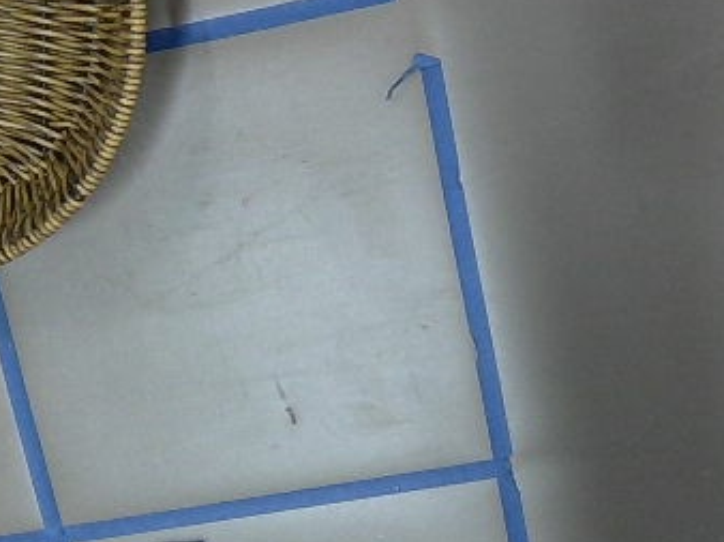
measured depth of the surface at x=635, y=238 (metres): 0.47
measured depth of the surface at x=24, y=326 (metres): 0.51
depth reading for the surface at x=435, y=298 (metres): 0.48
